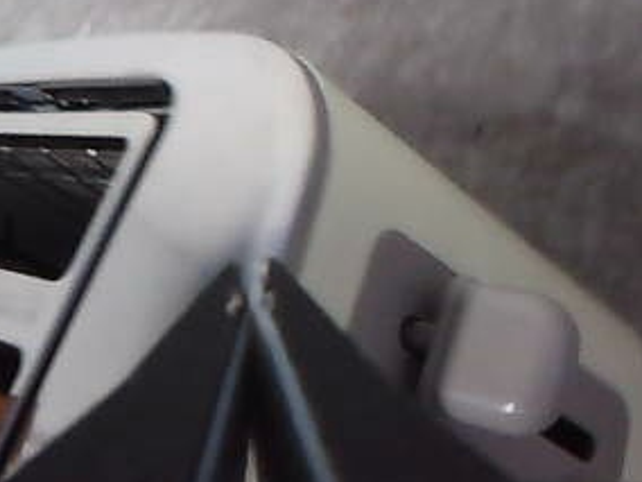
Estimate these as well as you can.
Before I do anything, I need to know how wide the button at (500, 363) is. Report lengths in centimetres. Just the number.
2.8
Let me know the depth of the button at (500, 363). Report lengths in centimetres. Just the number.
20.0
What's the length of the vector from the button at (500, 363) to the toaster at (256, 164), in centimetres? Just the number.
6.2
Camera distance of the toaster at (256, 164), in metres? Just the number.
0.208
